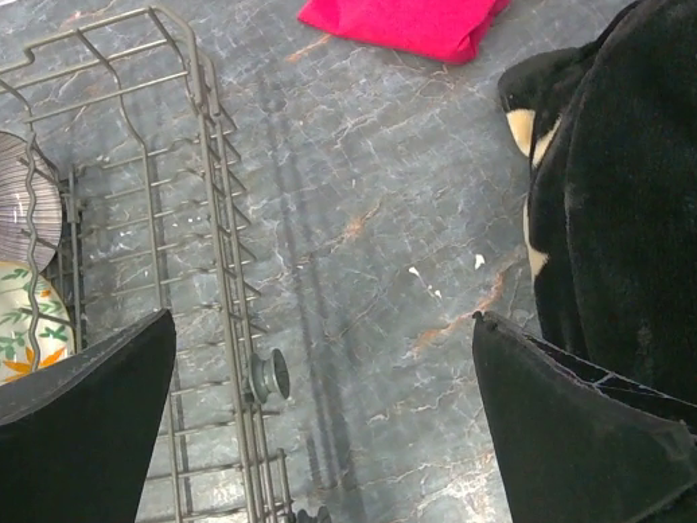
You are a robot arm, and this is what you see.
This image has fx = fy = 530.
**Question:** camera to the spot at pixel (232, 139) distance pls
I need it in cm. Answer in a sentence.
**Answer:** The distance from the camera to the spot at pixel (232, 139) is 44.1 cm.

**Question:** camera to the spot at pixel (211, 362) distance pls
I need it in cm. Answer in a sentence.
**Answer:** The distance from the camera to the spot at pixel (211, 362) is 38.9 cm.

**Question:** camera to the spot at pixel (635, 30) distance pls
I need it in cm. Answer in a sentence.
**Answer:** The distance from the camera to the spot at pixel (635, 30) is 20.2 cm.

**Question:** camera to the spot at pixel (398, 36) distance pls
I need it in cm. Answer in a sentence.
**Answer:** The distance from the camera to the spot at pixel (398, 36) is 42.1 cm.

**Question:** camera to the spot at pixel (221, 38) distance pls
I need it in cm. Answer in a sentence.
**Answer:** The distance from the camera to the spot at pixel (221, 38) is 47.2 cm.

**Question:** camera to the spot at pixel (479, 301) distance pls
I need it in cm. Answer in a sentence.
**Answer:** The distance from the camera to the spot at pixel (479, 301) is 37.7 cm.

